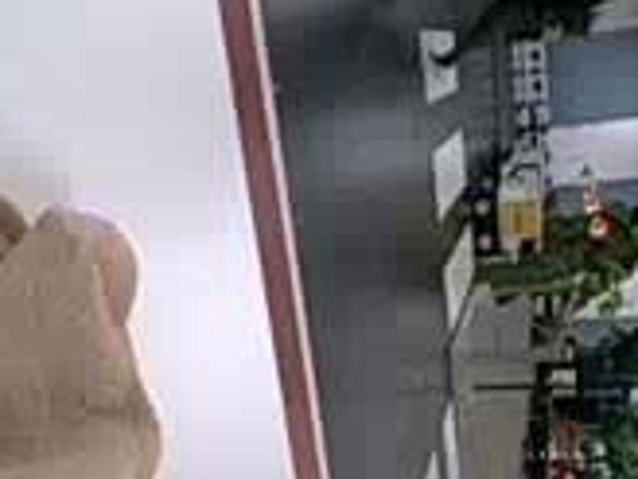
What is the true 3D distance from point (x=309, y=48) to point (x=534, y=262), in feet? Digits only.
18.6
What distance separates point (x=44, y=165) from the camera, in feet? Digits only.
1.4
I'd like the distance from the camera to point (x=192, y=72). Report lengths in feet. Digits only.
1.9
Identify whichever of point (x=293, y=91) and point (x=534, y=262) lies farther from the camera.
point (x=534, y=262)
